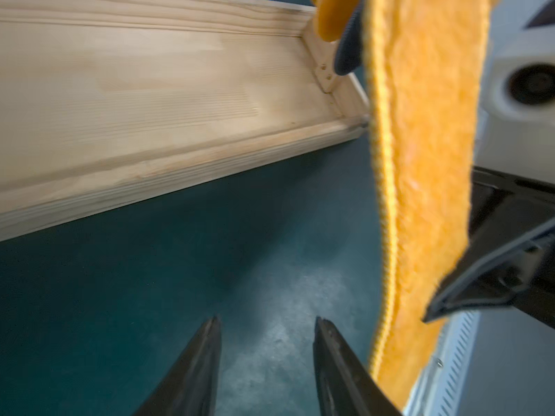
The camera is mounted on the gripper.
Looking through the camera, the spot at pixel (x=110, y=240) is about 0.22 metres away.
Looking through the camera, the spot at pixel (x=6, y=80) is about 0.22 metres away.
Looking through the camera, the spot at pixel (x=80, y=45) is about 0.26 metres away.
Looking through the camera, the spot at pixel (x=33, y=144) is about 0.21 metres away.
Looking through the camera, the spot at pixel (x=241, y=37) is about 0.38 metres away.
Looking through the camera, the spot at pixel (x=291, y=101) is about 0.39 metres away.
